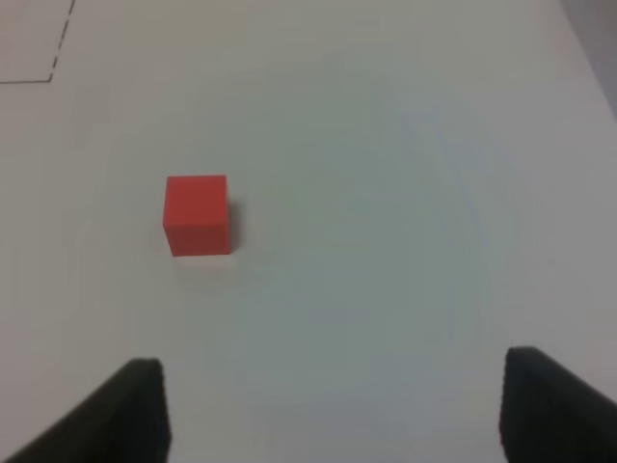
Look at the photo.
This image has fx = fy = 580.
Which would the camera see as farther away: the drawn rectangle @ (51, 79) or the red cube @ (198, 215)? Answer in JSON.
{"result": "drawn rectangle"}

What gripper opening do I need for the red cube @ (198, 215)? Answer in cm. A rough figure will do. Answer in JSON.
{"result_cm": 4}

